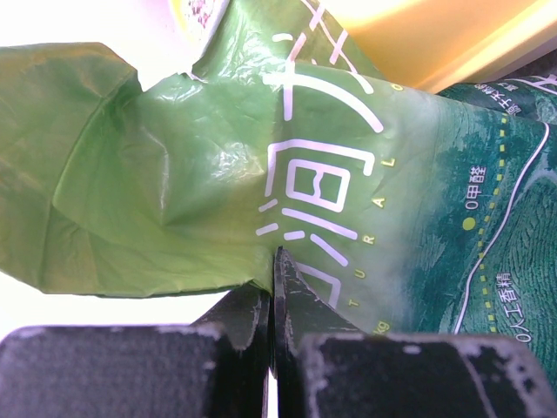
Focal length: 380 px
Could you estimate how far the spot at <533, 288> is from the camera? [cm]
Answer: 14 cm
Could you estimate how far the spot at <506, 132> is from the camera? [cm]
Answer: 13 cm
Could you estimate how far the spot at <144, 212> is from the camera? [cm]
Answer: 15 cm
